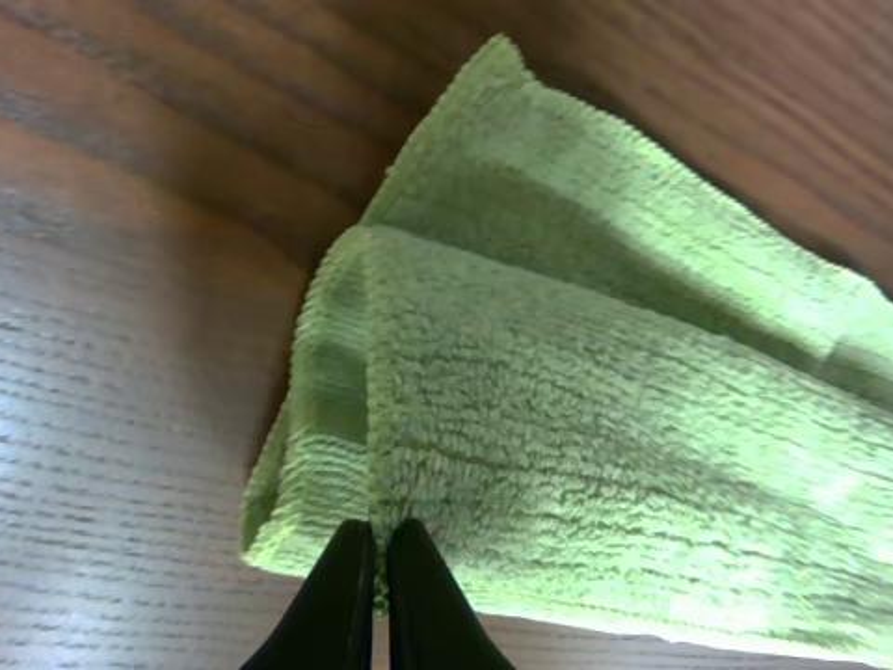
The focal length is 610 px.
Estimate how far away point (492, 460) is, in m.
0.11
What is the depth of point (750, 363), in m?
0.15
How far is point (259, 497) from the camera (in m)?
0.14
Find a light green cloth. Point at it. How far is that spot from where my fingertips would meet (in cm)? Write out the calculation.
Where the fingertips would meet: at (369, 550), depth ≈ 9.5 cm
Light green cloth: at (605, 384), depth ≈ 12.9 cm
Ahead = object depth − fingertip depth = 12.9 − 9.5 = 3.4 cm
Right of the fingertips ≈ 5.0 cm
Down from the fingertips ≈ -2.3 cm
Straight-line distance = √(ahead² + right² + down²) = √(3.4² + 5.0² + (-2.3)²) = 6.5 cm
